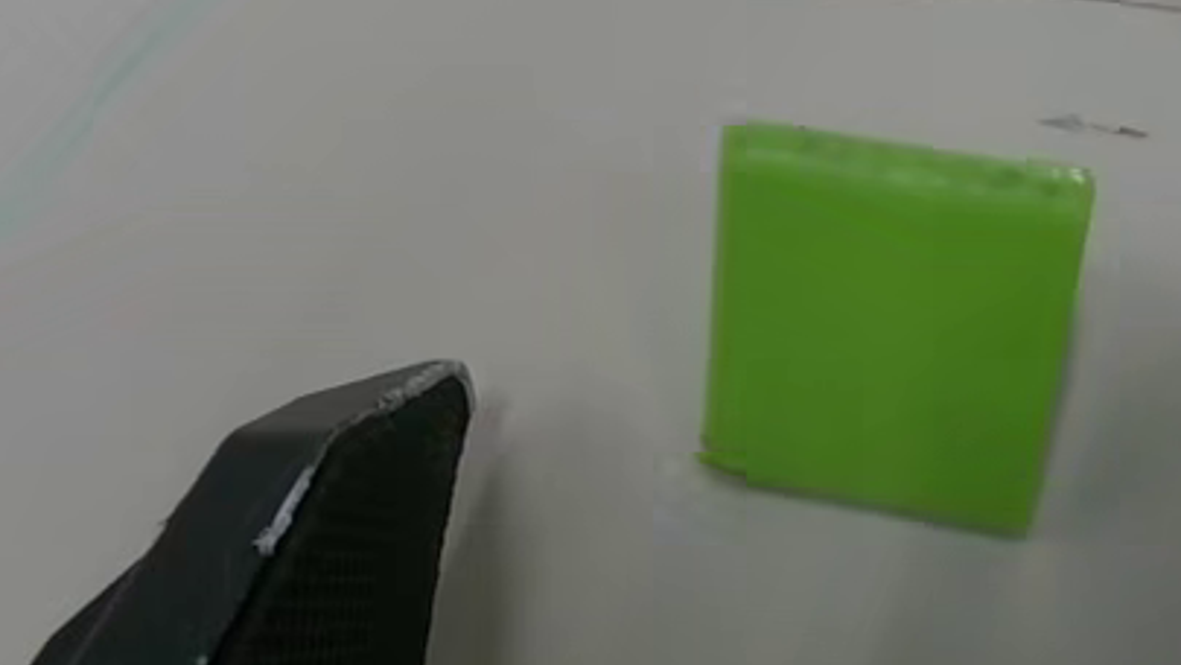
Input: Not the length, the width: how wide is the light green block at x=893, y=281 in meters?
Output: 0.029
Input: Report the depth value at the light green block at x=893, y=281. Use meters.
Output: 0.093
